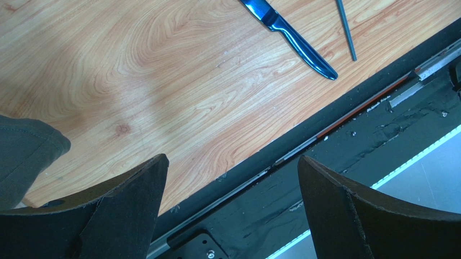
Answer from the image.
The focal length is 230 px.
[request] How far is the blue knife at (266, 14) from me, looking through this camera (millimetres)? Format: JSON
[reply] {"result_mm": 255}
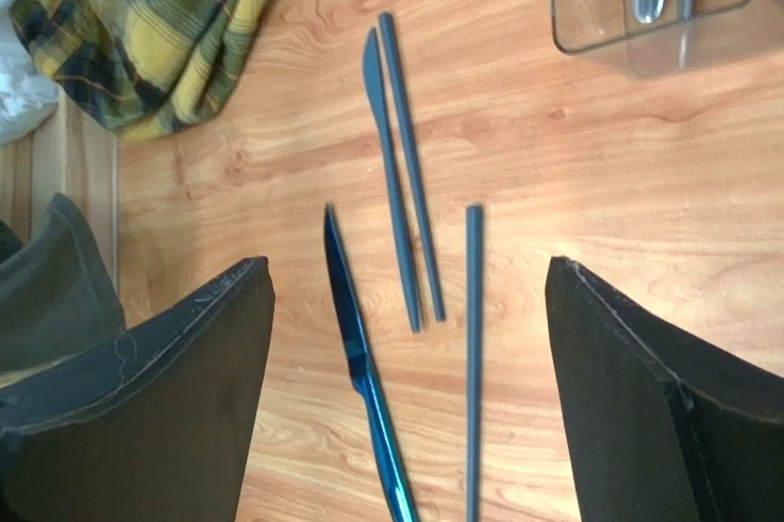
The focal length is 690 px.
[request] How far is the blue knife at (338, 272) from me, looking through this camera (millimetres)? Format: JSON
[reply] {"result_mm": 433}
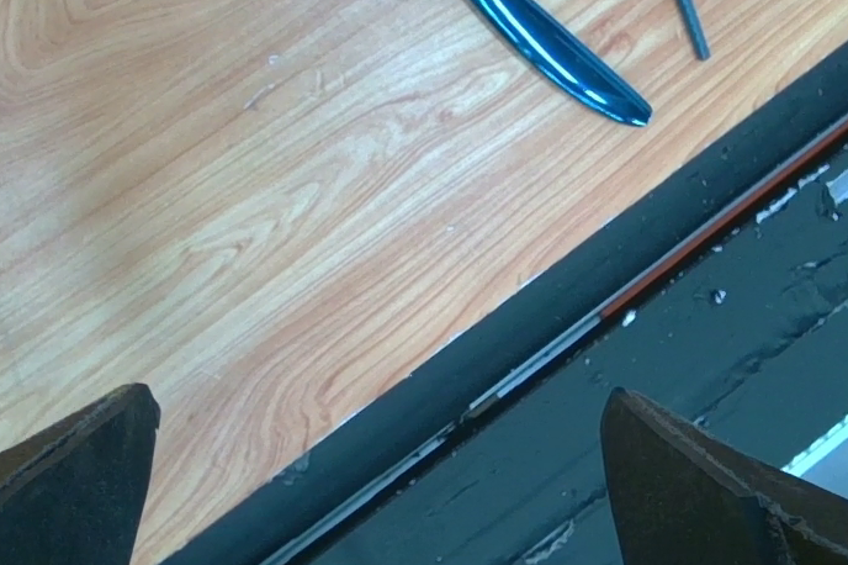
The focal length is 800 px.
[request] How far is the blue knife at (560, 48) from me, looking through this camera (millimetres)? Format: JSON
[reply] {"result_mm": 290}
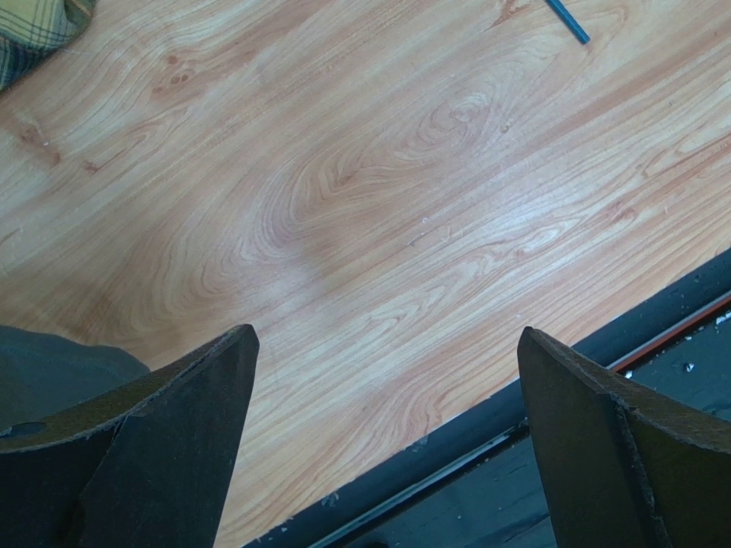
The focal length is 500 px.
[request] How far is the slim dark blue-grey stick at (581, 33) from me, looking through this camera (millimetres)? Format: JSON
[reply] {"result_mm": 288}
